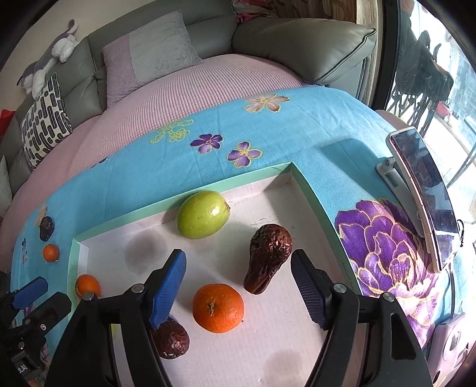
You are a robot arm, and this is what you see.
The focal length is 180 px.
**Sanity check: how long is the wrinkled brown date seen at column 271, row 243 really (mm)? Digits only.**
54

